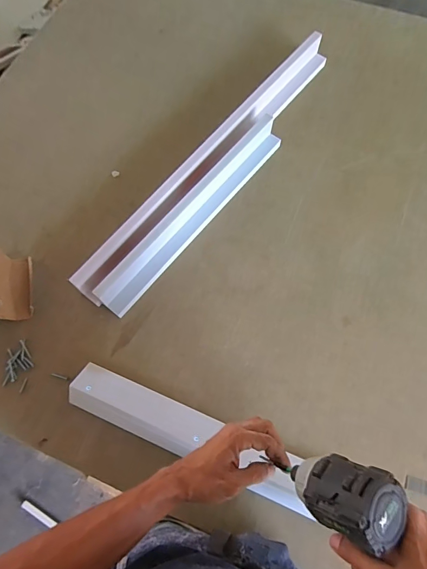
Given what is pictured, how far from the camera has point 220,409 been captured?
61.0 cm

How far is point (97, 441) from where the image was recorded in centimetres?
59.5

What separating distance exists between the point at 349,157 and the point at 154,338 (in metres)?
0.54

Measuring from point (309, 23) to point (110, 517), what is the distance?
104.1 cm

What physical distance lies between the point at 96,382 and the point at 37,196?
39.6cm

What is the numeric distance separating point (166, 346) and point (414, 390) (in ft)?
1.39

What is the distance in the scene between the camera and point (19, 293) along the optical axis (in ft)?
2.20

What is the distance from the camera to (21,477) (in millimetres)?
1293

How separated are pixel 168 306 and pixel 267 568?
0.40 meters

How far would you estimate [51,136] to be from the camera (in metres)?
0.76

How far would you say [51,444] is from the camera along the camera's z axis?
0.60m

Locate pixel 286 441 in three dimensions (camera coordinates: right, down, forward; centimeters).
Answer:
(11.7, 25.3, 59.9)

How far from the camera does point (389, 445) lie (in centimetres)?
59.2

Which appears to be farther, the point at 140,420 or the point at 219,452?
the point at 140,420

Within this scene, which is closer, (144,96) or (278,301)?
(278,301)

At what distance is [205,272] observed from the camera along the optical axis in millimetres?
697

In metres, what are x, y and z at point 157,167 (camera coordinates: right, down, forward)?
(-0.117, -0.244, 0.780)

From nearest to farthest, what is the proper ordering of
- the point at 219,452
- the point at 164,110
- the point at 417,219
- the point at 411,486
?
the point at 219,452, the point at 411,486, the point at 417,219, the point at 164,110

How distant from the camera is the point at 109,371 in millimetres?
611

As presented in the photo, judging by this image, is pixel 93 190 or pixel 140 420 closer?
pixel 140 420

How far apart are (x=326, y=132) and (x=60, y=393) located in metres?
0.73

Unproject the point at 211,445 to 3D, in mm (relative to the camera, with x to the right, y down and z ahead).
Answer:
(-3, 193, 450)

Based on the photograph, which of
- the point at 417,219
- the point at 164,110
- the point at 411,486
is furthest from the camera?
the point at 164,110
